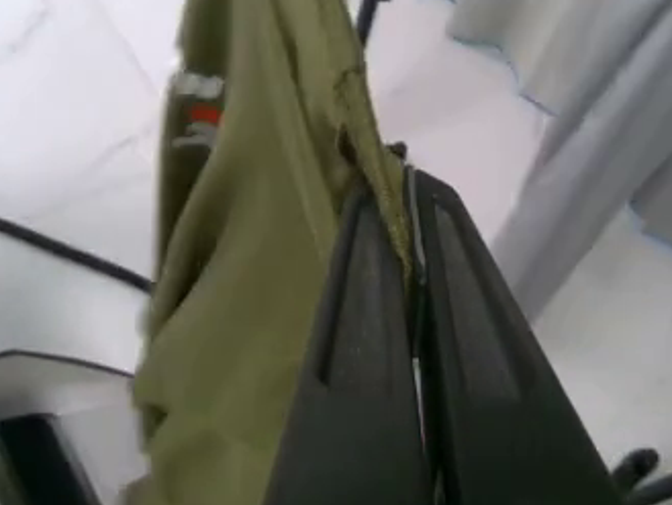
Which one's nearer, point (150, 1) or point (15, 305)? Looks like point (15, 305).
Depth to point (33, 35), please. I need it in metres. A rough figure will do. About 1.3 m from the camera.
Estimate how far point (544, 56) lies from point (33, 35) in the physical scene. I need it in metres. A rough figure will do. Estimated: 1.1 m.
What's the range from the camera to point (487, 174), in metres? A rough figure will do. It's about 1.4 m away.
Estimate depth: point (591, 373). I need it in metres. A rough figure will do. It's about 1.2 m away.
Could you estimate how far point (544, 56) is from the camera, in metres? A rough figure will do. Somewhere near 1.4 m.
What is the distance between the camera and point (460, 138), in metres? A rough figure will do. Looks like 1.4 m.
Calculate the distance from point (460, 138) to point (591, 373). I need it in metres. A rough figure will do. I get 0.5 m.
